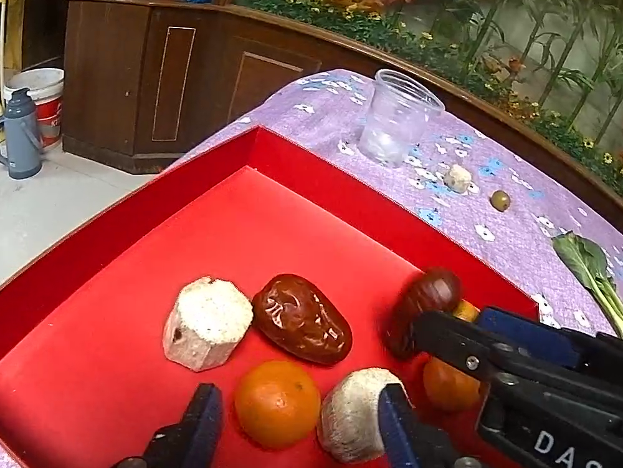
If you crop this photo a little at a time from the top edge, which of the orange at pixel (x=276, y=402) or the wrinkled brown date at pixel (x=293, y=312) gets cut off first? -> the wrinkled brown date
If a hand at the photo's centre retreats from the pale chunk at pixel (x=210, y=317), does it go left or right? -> right
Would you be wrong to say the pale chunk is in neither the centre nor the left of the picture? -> yes
